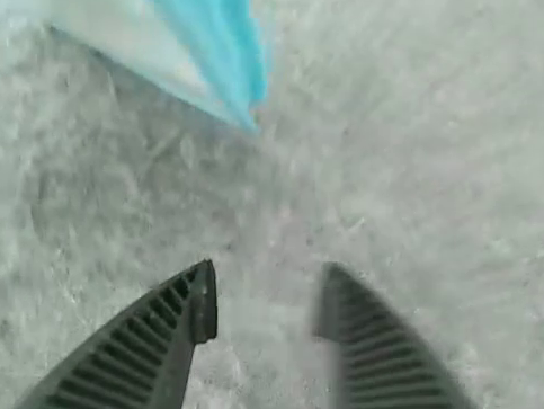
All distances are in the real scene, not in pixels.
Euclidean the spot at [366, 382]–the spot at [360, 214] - 18.0 cm
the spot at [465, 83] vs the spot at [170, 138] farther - the spot at [465, 83]
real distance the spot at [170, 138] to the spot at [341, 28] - 12.3 cm
